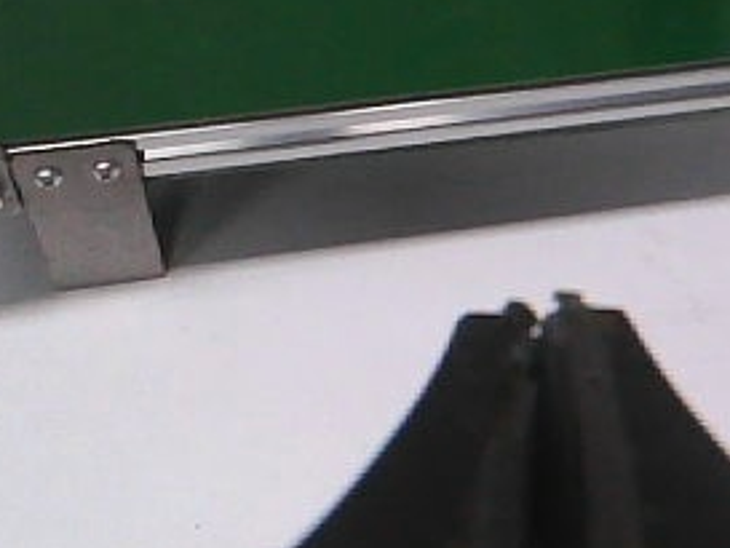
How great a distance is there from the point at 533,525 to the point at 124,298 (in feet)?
1.117

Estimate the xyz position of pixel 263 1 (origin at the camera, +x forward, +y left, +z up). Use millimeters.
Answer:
(407, 32, 84)

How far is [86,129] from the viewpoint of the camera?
381mm

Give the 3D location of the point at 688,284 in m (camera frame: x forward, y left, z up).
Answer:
(0.427, -0.106, -0.004)

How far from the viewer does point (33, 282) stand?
17.21 inches

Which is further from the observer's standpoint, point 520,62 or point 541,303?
point 541,303

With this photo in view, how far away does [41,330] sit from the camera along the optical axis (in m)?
0.428

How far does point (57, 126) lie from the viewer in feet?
1.253

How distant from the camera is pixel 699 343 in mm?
415

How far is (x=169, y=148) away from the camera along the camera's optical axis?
0.385 metres

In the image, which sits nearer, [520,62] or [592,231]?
[520,62]

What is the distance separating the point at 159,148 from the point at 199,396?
3.09 inches

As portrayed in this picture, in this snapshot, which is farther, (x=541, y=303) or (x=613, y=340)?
(x=541, y=303)

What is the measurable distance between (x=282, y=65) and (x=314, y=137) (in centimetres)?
2.4

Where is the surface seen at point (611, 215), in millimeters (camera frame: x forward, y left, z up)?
(443, -83, 19)

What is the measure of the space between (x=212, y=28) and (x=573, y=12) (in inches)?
4.37

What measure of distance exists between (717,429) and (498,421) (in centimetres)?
32.0

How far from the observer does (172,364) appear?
1.378 feet

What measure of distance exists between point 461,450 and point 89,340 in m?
0.342

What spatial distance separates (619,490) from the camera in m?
0.087

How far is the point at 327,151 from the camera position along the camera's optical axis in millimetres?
394

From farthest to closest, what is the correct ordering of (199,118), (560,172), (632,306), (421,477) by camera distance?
(560,172) → (632,306) → (199,118) → (421,477)

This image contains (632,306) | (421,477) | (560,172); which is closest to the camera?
(421,477)
